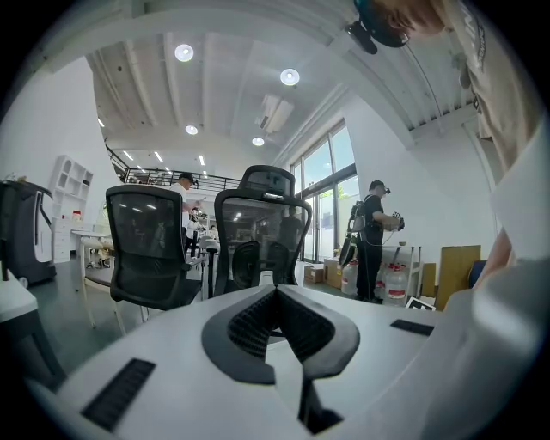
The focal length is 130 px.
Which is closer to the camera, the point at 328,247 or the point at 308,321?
the point at 308,321

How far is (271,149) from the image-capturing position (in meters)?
5.659

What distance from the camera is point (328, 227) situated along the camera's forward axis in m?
3.675

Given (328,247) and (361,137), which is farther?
(328,247)

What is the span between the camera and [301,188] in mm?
5012

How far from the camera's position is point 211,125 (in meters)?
4.296

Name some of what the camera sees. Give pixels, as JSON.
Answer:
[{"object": "windows", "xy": [347, 203]}]

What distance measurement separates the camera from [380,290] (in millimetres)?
1265

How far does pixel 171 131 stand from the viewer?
3.927 m

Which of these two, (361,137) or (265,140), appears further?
(265,140)

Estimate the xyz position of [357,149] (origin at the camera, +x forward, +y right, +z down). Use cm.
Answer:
(247.1, 192.3, -168.9)

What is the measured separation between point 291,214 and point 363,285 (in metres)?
1.519

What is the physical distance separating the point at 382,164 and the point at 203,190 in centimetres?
582.4

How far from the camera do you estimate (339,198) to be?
3.398 metres

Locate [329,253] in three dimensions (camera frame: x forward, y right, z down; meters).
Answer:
(3.522, 1.608, 0.917)

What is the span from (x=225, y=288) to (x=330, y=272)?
2.116 meters

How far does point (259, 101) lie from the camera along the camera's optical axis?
11.133ft

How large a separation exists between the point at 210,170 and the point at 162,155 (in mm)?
2200
